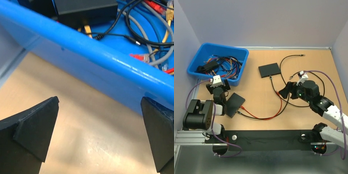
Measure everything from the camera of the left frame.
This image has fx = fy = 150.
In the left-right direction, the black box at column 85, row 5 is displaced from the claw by 2.8 centimetres to the left.
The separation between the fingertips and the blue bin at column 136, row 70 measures 5.5 centimetres.
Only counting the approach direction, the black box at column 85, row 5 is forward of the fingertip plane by 17.9 centimetres.
